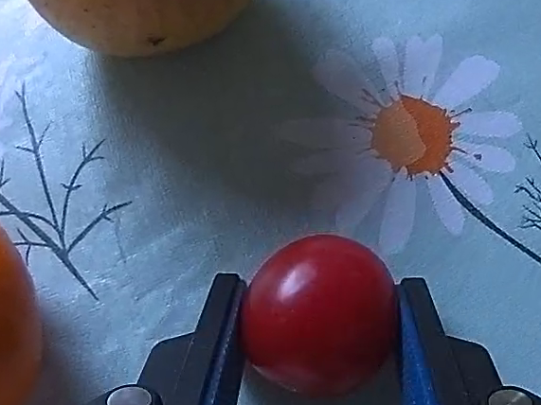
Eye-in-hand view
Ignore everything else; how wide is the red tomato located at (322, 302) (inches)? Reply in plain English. Probably around 1.2 inches.
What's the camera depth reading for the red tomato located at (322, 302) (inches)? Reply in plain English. I'd estimate 4.1 inches.
